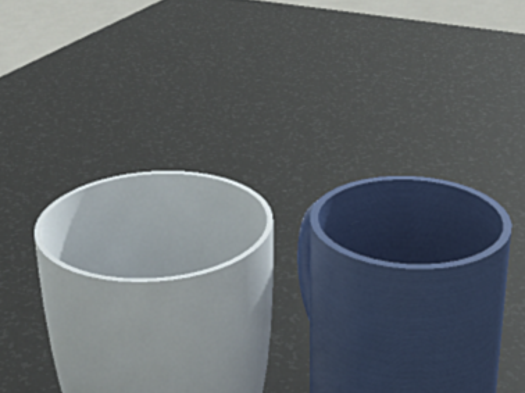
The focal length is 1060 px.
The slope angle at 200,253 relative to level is 87 deg.
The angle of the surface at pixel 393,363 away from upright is 0 deg.
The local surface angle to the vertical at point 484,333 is 0 deg.
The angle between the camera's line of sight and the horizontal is 26 deg.
